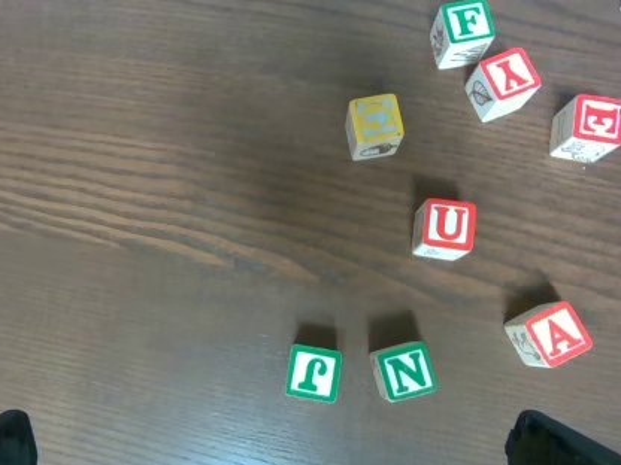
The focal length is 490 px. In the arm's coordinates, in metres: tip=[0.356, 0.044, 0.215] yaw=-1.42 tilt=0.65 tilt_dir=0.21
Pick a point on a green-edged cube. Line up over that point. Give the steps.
Green-edged cube: pixel (314, 374)
Spot straight below the gripper: (281, 386)
Offset right in the picture ≈ 0.019 m
Offset up in the picture ≈ 0.008 m
Picture right, in the arm's axes = (cos(yaw), sin(yaw)) = (cos(-1.42), sin(-1.42)) = (0.150, -0.989)
Picture up, in the arm's axes = (-sin(yaw), cos(yaw)) = (0.989, 0.150)
Move = offset right × picture right + offset up × picture up = 0.019 × (0.150, -0.989) + 0.008 × (0.989, 0.150) = (0.011, -0.018) m
New position = tip + move = (0.356, 0.044) + (0.011, -0.018) = (0.367, 0.026) m
Length of the move = √(0.011² + (-0.018)²) = 0.021 m
Lined up to begin with (within 0.02 m)? 0.021 ≥ 0.02, so no
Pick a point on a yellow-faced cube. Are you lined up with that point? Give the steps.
Yellow-faced cube: pixel (373, 118)
Spot straight below the gripper: (281, 386)
Offset right in the picture ≈ 0.060 m
Offset up in the picture ≈ 0.170 m
Picture right, in the arm's axes = (cos(yaw), sin(yaw)) = (cos(-1.42), sin(-1.42)) = (0.150, -0.989)
Picture up, in the arm's axes = (-sin(yaw), cos(yaw)) = (0.989, 0.150)
Move = offset right × picture right + offset up × picture up = 0.060 × (0.150, -0.989) + 0.170 × (0.989, 0.150) = (0.177, -0.034) m
New position = tip + move = (0.356, 0.044) + (0.177, -0.034) = (0.533, 0.010) m
Length of the move = √(0.177² + (-0.034)²) = 0.180 m
Lined up (within 0.02 m)? 0.180 ≥ 0.02, so no
